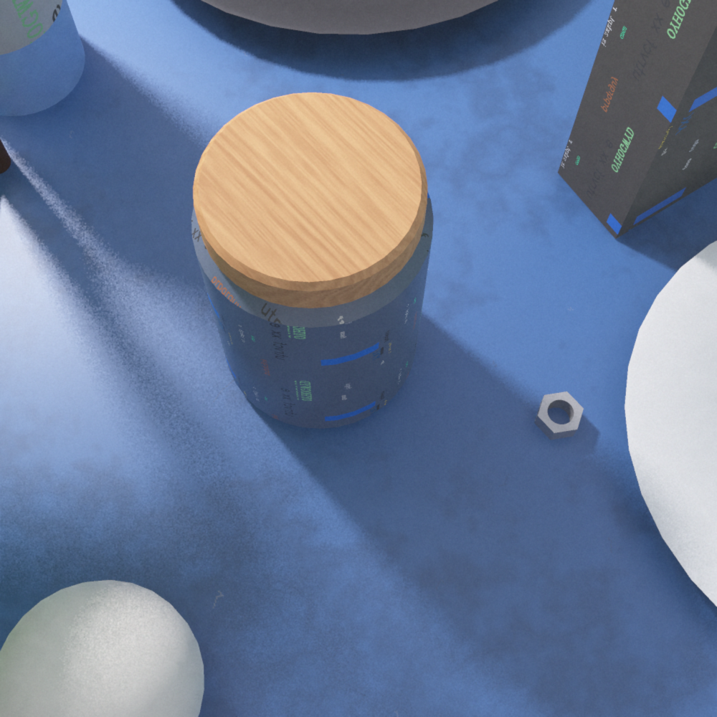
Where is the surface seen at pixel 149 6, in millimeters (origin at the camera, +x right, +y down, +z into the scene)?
(-101, -170, 481)

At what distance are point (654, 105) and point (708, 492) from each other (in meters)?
0.145

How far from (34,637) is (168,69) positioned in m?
0.274

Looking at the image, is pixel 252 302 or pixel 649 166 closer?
pixel 252 302

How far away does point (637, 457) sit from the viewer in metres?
0.374

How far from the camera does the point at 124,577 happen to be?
370 mm

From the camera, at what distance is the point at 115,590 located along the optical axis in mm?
317

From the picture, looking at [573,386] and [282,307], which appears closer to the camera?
[282,307]

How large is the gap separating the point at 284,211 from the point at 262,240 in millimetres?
12

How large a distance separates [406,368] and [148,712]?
6.12 inches

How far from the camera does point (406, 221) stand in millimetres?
297

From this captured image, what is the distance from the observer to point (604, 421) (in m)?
0.397

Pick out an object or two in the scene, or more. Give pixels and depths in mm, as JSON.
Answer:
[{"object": "jar", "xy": [314, 254], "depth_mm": 292}, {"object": "ball", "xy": [101, 657], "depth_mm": 296}]

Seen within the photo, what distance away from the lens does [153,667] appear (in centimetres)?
30.1

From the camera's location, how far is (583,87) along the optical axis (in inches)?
18.24

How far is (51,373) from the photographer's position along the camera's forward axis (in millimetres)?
403

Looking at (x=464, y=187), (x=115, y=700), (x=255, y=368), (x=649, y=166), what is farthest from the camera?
(x=464, y=187)

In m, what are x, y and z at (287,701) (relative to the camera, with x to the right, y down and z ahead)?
(-0.025, 0.122, 0.353)
